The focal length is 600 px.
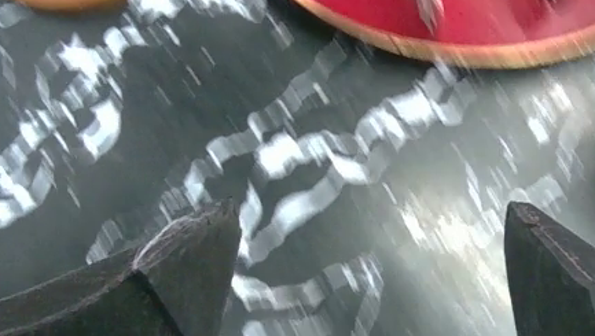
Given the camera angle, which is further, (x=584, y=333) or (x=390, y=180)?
(x=390, y=180)

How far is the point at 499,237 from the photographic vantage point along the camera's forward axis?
11.01 inches

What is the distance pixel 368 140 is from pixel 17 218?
0.171 meters

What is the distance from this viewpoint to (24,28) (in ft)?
1.068

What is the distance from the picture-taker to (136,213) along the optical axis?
0.991 feet

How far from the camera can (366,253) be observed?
0.286 meters

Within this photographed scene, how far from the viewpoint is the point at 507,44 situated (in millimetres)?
291

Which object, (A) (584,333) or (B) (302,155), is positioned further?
(B) (302,155)

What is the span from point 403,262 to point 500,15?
13.6cm

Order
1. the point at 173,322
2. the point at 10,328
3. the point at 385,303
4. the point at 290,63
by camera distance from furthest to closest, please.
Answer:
the point at 290,63, the point at 385,303, the point at 173,322, the point at 10,328

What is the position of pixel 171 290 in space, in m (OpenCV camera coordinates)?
(-0.022, 0.022, 0.113)

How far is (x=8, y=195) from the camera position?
311 millimetres

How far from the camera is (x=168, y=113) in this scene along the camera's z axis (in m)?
0.309

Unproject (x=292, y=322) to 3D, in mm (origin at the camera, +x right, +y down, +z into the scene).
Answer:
(-1, 72, 284)

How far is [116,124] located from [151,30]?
0.051m

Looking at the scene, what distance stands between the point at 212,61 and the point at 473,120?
0.136m

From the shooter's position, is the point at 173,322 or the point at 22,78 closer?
the point at 173,322

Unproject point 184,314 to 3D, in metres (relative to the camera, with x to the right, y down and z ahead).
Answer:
(-0.021, 0.028, 0.120)

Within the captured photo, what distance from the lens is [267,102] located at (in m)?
0.305

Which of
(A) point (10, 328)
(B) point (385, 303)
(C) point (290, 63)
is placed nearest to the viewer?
(A) point (10, 328)

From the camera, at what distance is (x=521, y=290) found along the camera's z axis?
12.5 centimetres

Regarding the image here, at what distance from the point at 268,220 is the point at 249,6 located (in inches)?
4.40

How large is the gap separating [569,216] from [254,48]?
0.179 m
